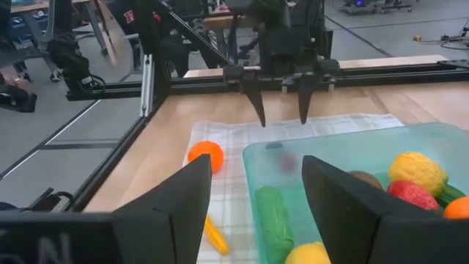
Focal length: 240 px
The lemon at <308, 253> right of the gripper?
yes
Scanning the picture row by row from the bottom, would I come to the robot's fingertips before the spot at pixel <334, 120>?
Yes.
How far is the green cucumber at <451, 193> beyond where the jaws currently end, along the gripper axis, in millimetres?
113 mm ahead.
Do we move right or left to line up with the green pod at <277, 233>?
Hmm, right.
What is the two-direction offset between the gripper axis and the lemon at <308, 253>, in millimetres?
To line the gripper up with the lemon at <308, 253> in its own frame, it should move 53 mm right and 111 mm down.
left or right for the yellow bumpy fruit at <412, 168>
My answer: right.
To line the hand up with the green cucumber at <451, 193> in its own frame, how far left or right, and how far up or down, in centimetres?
To center the green cucumber at <451, 193> on the tool axis, the gripper moves 21.8 cm right and 9.4 cm down.
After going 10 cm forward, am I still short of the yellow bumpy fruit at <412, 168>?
yes
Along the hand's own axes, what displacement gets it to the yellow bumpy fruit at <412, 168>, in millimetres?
Go 190 mm right, 77 mm down and 137 mm forward.
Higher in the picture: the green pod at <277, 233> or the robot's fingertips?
The robot's fingertips are higher in the picture.
